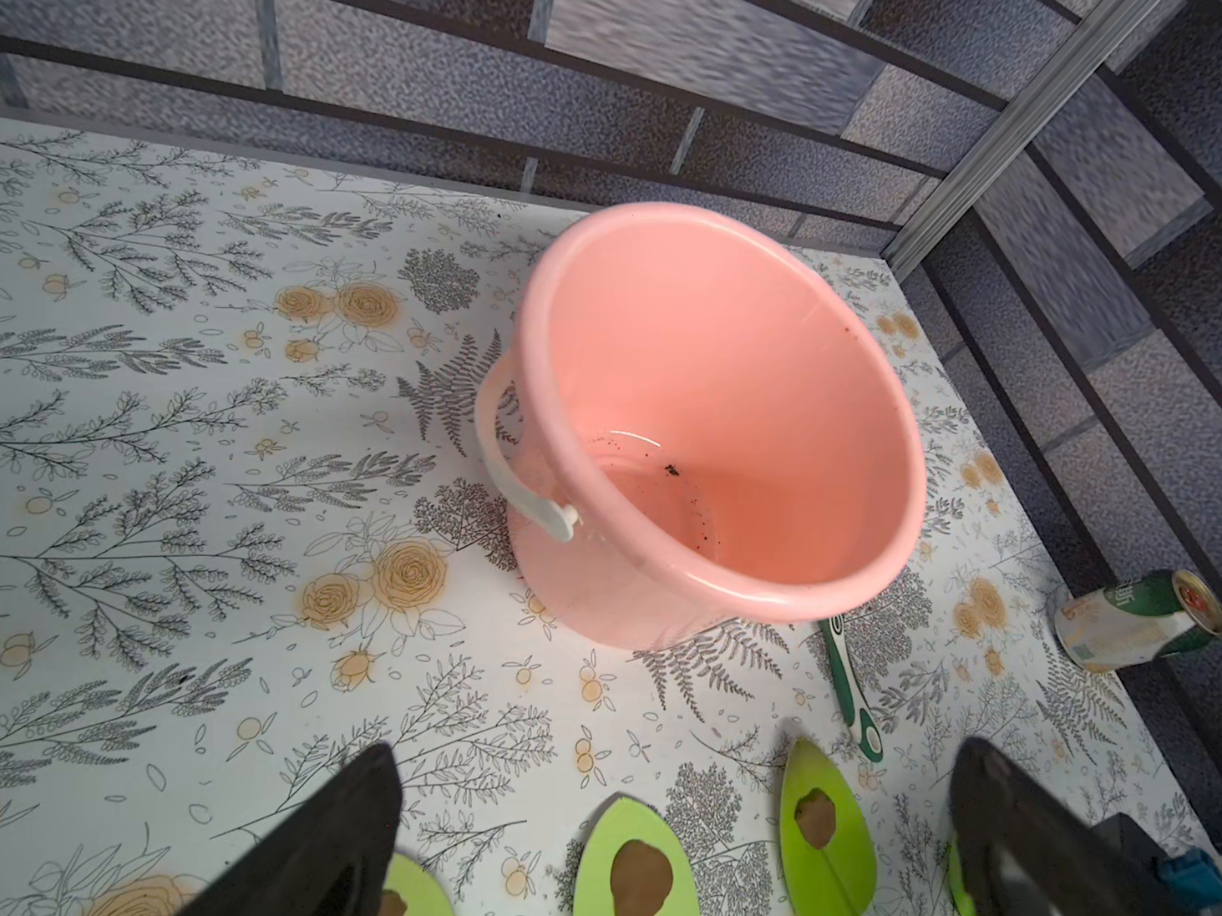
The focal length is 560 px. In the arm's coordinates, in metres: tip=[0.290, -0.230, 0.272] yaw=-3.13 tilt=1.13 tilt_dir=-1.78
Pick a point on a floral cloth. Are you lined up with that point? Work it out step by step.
Floral cloth: at (190, 572)
Where the gripper would land if it went straight down: (458, 837)
Error right in the picture ~ -0.156 m
Error up in the picture ~ 0.105 m
Picture right, in the arm's axes = (cos(yaw), sin(yaw)) = (cos(-3.13), sin(-3.13)) = (-1.000, -0.012)
Picture up, in the arm's axes = (-sin(yaw), cos(yaw)) = (0.012, -1.000)
Move = error right * picture right + error up * picture up = -0.156 * (-1.000, -0.012) + 0.105 * (0.012, -1.000) = (0.157, -0.103) m
Target = tip + move = (0.290, -0.230) + (0.157, -0.103) = (0.447, -0.333) m
Length of the move = sqrt(0.157**2 + (-0.103)**2) = 0.188 m
Lined up (within 0.02 m)? 0.188 >= 0.02, so no
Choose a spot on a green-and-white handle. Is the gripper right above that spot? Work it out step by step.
Green-and-white handle: at (853, 705)
Where the gripper would land if it went straight down: (458, 837)
Error right in the picture ~ 0.260 m
Error up in the picture ~ 0.078 m
Picture right, in the arm's axes = (cos(yaw), sin(yaw)) = (cos(-3.13), sin(-3.13)) = (-1.000, -0.012)
Picture up, in the arm's axes = (-sin(yaw), cos(yaw)) = (0.012, -1.000)
Move = error right * picture right + error up * picture up = 0.260 * (-1.000, -0.012) + 0.078 * (0.012, -1.000) = (-0.259, -0.081) m
Target = tip + move = (0.290, -0.230) + (-0.259, -0.081) = (0.031, -0.311) m
Length of the move = sqrt((-0.259)**2 + (-0.081)**2) = 0.271 m
Lined up (within 0.02 m)? 0.271 >= 0.02, so no
